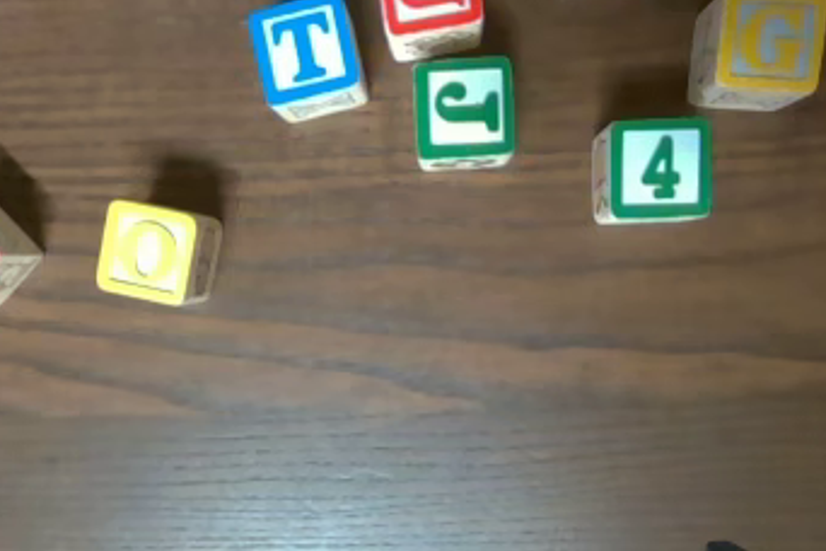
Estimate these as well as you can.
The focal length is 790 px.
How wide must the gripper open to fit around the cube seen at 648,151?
about 3.5cm
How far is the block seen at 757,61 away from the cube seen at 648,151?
about 4.0cm
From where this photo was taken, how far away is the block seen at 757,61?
about 23.2cm
